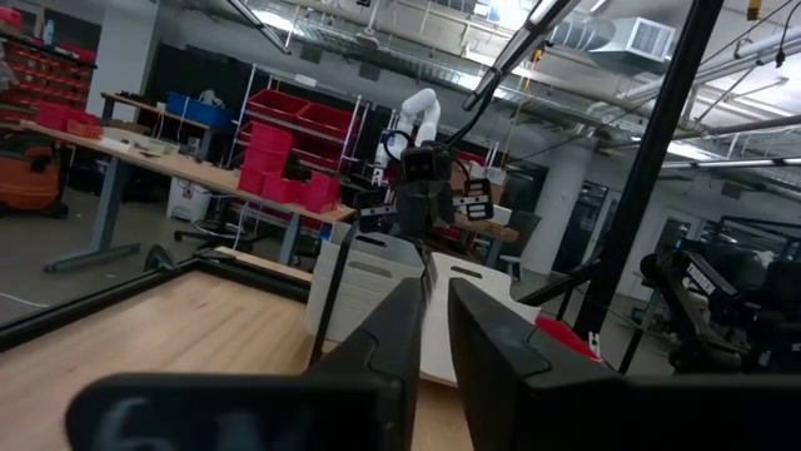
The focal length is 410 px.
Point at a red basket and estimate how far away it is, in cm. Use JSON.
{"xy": [273, 104], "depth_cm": 399.4}
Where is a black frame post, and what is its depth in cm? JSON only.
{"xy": [702, 18], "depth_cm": 68.4}
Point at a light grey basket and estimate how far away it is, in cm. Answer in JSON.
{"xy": [384, 262], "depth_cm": 51.6}
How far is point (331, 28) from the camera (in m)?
4.767
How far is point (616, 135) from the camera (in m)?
5.088
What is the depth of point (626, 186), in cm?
73.3
